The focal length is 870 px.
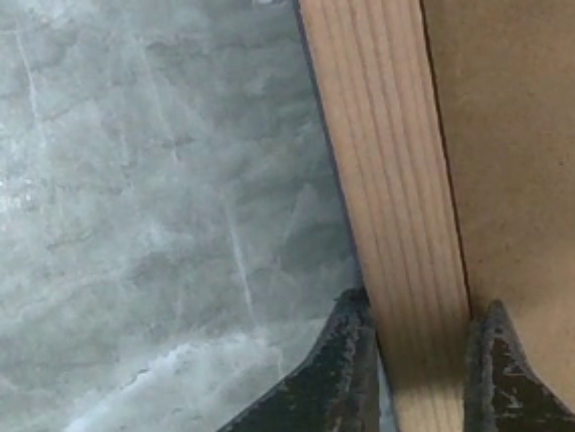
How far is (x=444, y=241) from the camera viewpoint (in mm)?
132

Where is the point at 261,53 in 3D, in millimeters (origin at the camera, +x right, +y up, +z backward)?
(-3, 24, -131)

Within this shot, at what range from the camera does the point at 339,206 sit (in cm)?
14.5

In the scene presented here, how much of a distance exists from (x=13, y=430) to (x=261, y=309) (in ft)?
0.15

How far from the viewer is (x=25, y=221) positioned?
141 mm

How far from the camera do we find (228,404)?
162mm

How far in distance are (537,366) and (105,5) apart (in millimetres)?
95

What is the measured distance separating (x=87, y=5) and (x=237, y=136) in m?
0.03

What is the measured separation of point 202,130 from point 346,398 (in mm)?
54

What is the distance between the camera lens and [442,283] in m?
0.13

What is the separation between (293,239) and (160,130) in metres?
0.03

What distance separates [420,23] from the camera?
117mm

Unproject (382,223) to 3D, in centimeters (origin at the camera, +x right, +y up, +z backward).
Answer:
(1.4, -0.1, -12.9)

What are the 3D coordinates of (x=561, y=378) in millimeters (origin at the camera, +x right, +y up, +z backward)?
(52, -31, -159)

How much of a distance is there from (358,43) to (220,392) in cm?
7.3

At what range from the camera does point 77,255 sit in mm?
145

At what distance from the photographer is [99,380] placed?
0.16 meters

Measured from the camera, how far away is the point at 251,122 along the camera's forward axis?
0.448 ft
